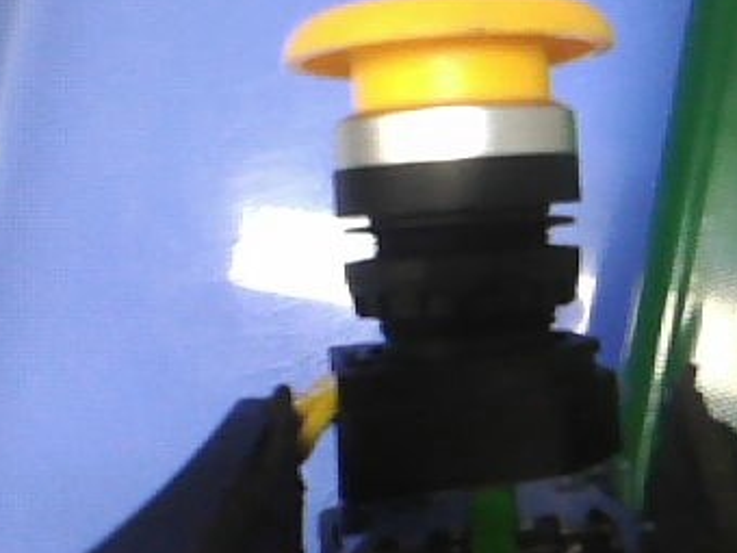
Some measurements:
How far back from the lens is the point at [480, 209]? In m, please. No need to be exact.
Somewhere near 0.12 metres.

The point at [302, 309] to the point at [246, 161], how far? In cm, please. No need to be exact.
approx 4 centimetres

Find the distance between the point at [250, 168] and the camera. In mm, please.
It's 272 millimetres away.

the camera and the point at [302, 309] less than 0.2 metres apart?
no

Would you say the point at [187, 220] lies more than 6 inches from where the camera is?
yes

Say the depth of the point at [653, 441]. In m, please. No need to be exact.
It's roughly 0.19 metres from the lens.

